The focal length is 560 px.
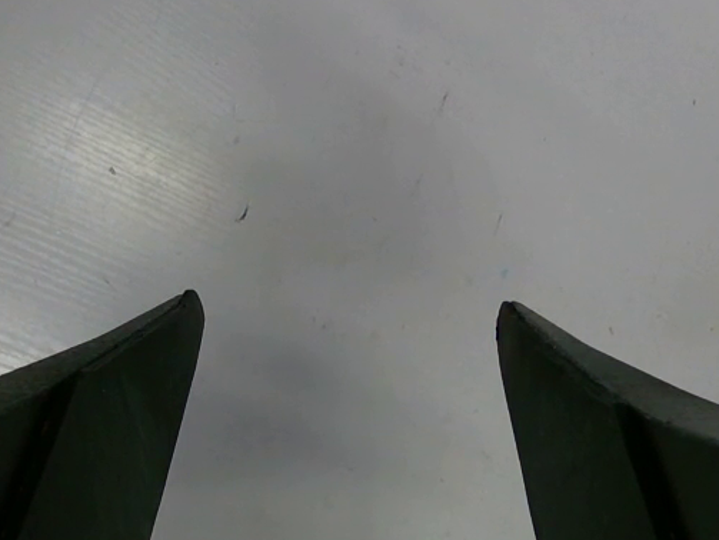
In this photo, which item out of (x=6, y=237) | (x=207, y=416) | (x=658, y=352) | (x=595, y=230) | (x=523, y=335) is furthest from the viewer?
(x=658, y=352)

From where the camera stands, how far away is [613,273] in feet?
1.328

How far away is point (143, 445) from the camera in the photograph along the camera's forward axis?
0.115 meters

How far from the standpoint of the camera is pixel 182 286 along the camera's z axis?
299 millimetres

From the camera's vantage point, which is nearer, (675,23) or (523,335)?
(523,335)

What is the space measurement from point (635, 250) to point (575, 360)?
1.164 feet

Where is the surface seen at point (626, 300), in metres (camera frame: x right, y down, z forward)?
(0.199, 0.023, 0.411)

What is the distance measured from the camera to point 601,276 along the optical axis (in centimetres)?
40.0

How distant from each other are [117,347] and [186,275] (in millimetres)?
199

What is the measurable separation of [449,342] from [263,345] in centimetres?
11.9

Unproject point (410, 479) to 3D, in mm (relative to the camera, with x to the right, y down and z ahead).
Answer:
(32, 131, 355)

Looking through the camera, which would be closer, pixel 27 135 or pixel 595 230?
pixel 27 135

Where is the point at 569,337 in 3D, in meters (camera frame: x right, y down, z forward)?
(0.043, 0.014, 0.114)

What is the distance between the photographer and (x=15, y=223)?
27.0 cm

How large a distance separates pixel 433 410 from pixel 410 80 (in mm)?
207

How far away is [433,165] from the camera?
0.347 metres

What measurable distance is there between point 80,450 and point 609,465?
0.081 m

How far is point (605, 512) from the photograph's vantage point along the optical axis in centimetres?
8.2

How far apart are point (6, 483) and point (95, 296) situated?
0.229 m

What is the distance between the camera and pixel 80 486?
92 millimetres

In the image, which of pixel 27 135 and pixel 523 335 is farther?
pixel 27 135

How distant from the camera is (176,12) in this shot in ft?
0.947

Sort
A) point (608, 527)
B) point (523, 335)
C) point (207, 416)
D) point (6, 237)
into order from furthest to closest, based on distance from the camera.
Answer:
point (207, 416) → point (6, 237) → point (523, 335) → point (608, 527)
